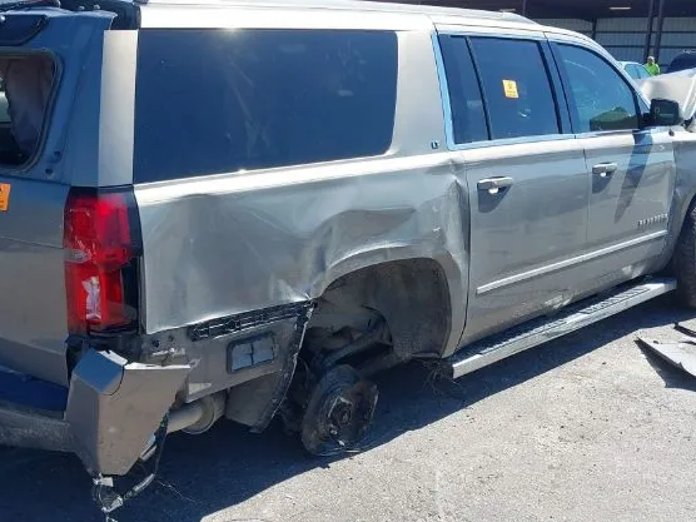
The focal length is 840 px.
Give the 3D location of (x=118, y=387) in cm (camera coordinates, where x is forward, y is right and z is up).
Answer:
(267, -74, -41)

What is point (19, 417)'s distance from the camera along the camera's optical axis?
2.86 meters

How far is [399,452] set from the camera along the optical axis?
4.10 meters

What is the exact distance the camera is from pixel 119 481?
11.4ft

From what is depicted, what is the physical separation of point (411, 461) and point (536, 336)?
1166 mm

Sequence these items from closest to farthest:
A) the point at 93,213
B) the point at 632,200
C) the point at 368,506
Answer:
1. the point at 93,213
2. the point at 368,506
3. the point at 632,200

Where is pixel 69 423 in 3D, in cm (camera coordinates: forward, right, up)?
(276, -94, -55)

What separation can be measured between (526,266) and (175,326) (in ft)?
7.45

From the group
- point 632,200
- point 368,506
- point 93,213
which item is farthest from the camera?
point 632,200

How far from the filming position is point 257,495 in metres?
3.63

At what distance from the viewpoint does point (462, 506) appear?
3.67 metres

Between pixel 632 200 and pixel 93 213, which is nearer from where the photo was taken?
pixel 93 213

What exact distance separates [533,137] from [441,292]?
1.11 meters

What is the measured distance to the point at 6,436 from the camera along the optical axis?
114 inches

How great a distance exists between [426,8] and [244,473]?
2.40 m

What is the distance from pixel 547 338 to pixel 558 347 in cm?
92

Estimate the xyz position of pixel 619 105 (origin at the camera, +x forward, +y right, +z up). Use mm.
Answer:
(5426, 1693, 975)

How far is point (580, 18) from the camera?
32.7 meters

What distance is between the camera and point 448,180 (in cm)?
397

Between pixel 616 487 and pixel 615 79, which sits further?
pixel 615 79

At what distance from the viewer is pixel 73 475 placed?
3.68m

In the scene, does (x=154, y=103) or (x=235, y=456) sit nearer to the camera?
(x=154, y=103)

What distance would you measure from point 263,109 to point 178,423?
126cm
